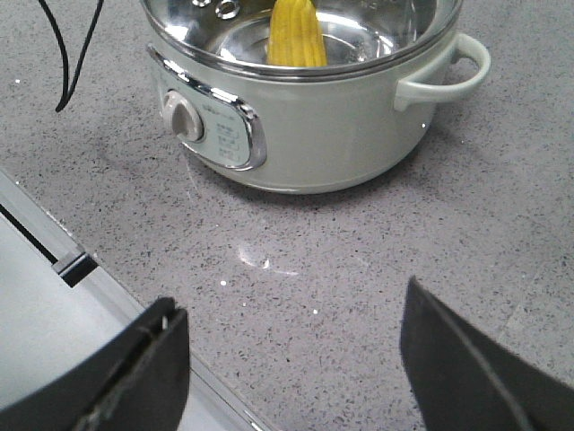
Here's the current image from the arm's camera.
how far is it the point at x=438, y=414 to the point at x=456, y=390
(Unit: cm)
1.3 cm
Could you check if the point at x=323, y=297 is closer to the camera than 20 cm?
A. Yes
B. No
B.
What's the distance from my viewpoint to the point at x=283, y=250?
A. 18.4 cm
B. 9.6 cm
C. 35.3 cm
C.
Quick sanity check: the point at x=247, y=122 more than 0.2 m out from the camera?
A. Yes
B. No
A.
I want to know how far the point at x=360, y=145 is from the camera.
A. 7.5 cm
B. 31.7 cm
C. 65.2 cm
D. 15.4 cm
B.
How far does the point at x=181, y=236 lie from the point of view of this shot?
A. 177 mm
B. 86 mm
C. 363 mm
C.
